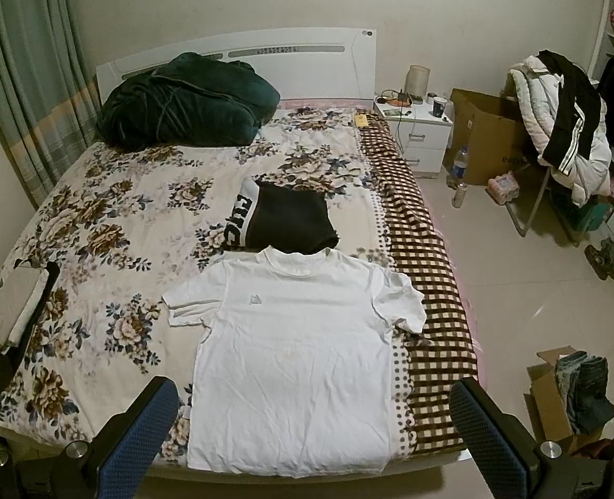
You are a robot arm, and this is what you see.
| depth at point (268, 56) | 167.6 centimeters. |
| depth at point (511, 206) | 193.6 centimeters. |
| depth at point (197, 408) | 62.7 centimeters. |
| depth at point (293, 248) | 91.2 centimeters. |
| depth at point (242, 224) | 90.7 centimeters. |
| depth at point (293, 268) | 87.7 centimeters. |
